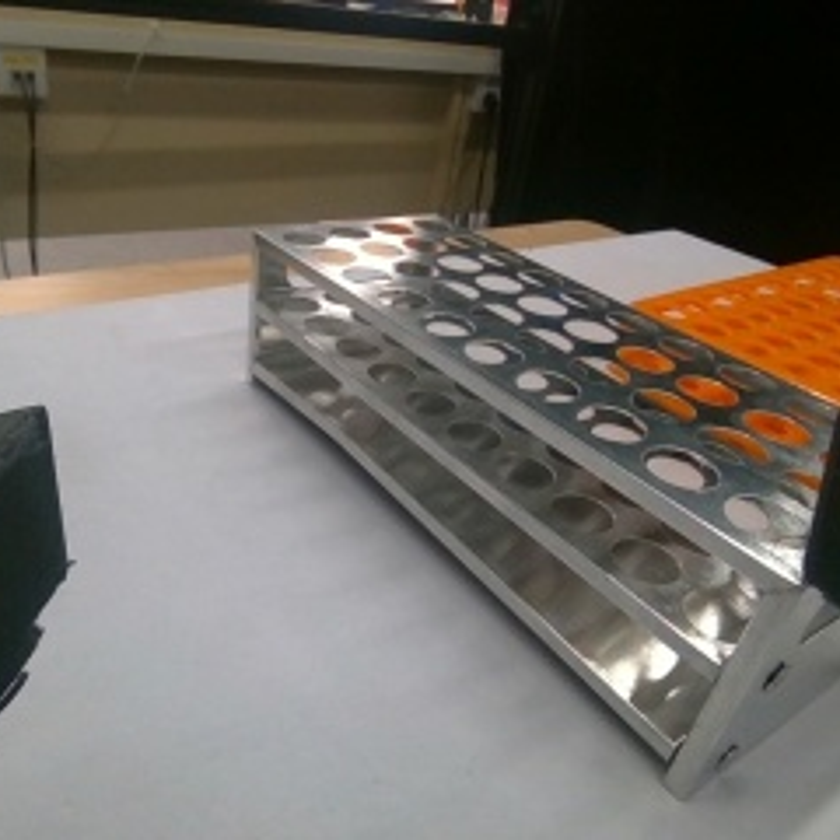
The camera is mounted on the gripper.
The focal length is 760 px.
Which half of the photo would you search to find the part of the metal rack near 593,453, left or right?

Right

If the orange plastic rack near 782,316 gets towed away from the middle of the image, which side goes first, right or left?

Right

